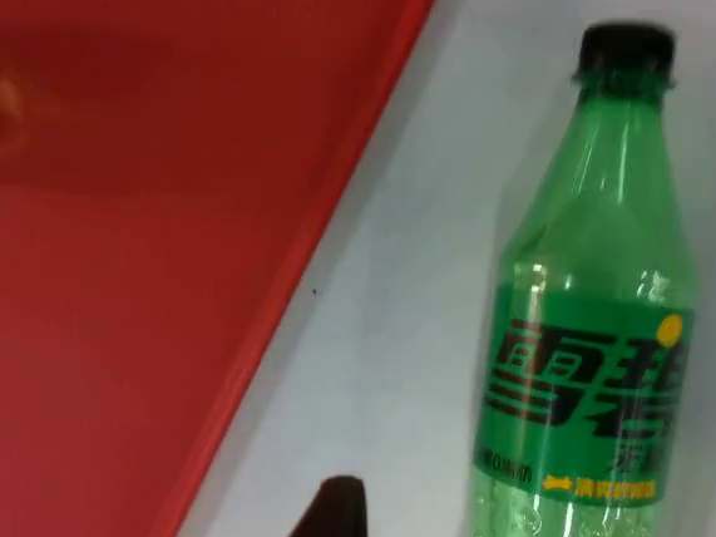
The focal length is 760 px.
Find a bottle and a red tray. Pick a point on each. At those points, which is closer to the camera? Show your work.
Bottle: at (597, 289), depth ≈ 21.4 cm
Red tray: at (184, 136), depth ≈ 27.9 cm
Depths: 21.4 < 27.9
Closer: bottle
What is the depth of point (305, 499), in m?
0.289
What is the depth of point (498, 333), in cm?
23.6
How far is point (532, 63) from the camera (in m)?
0.267
